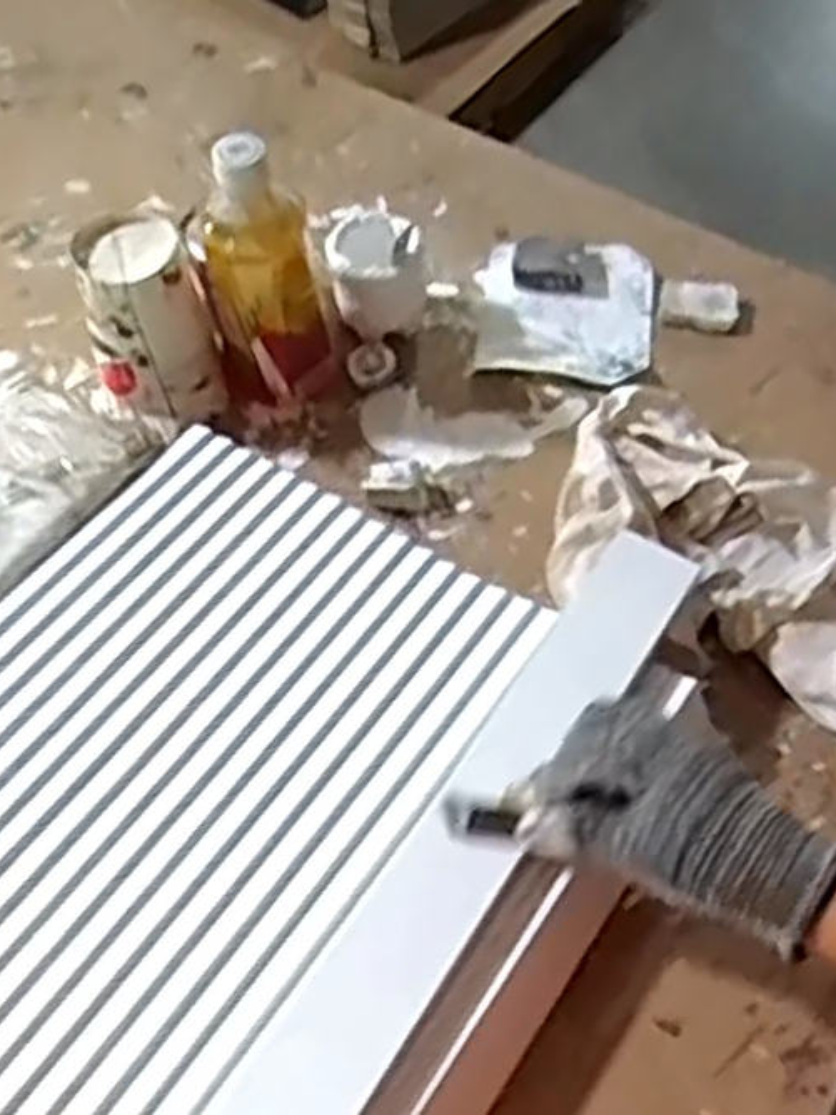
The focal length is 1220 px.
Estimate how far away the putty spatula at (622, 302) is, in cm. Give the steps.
Endpoints: (472, 299), (737, 326)
Actual size: about 18.6 cm
Size in pixels = sqrt((737 - 472)^2 + (326 - 299)^2) = 266 px
Depth = focal length * actual size / size in pixels = 1220 * 18.6 / 266 = 85.3 cm
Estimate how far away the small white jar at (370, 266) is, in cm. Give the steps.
Endpoints: (377, 208), (377, 340)
Actual size: about 8.8 cm
Size in pixels = 340 - 208 = 132 px
Depth = focal length * actual size / size in pixels = 1220 * 8.8 / 132 = 81.3 cm
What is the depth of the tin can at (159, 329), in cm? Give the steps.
Endpoints: (127, 213), (176, 422)
Actual size: about 13.5 cm
Size in pixels = sqrt((176 - 127)^2 + (422 - 213)^2) = 215 px
Depth = focal length * actual size / size in pixels = 1220 * 13.5 / 215 = 76.6 cm
